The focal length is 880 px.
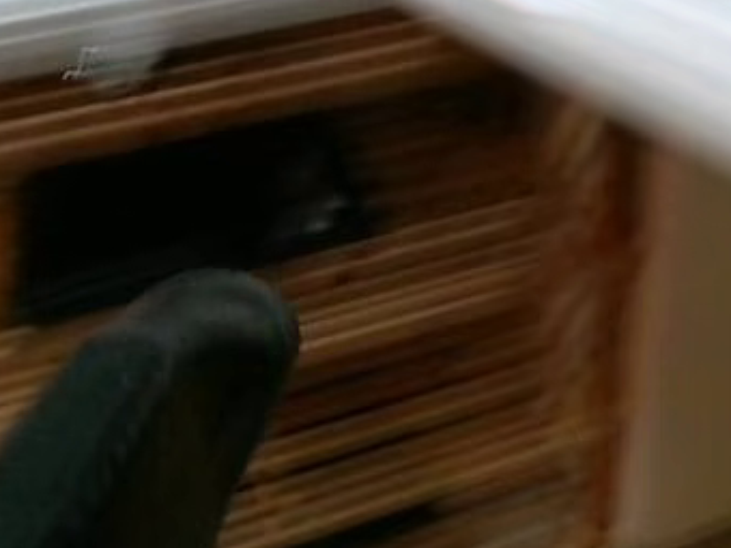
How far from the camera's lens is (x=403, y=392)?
0.803 m

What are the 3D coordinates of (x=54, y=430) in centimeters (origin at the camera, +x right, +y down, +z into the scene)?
(-2.3, 1.2, 6.9)

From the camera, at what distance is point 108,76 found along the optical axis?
49.9cm

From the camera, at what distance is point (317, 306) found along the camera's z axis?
2.065 feet

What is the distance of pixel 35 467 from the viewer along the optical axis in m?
0.067

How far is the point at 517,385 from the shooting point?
81.3 centimetres

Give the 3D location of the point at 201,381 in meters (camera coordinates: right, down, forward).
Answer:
(-0.015, 0.010, 0.081)

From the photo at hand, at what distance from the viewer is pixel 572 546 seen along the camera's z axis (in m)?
0.888

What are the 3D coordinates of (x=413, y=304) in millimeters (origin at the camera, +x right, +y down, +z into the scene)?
(38, 23, 666)

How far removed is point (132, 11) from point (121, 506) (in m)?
0.453

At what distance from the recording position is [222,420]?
89 millimetres

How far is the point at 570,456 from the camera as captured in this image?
2.821ft

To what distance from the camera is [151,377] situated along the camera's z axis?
7.4 cm
